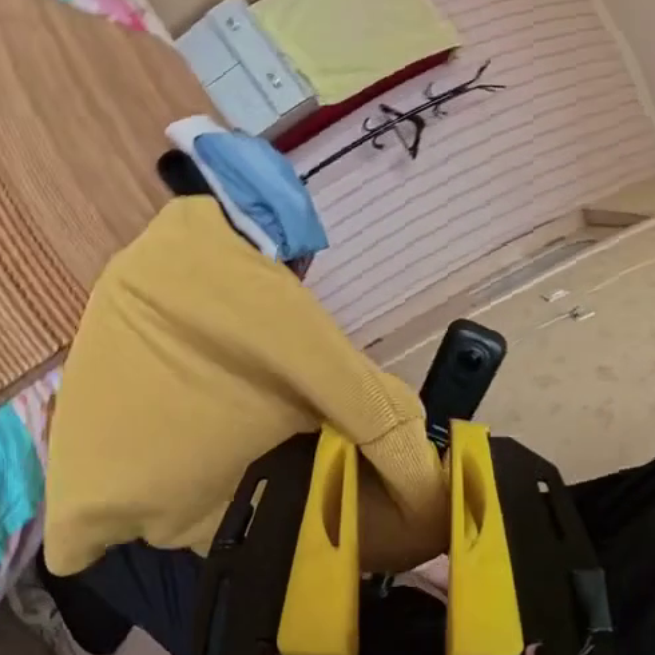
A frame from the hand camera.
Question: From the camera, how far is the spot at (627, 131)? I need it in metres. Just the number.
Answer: 2.18

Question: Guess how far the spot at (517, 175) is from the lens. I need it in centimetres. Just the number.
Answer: 243

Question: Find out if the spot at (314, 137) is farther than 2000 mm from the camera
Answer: Yep.

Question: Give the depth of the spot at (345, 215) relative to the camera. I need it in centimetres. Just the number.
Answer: 263

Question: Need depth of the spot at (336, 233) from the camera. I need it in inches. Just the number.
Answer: 105

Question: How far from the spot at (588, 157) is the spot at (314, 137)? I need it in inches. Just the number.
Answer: 77

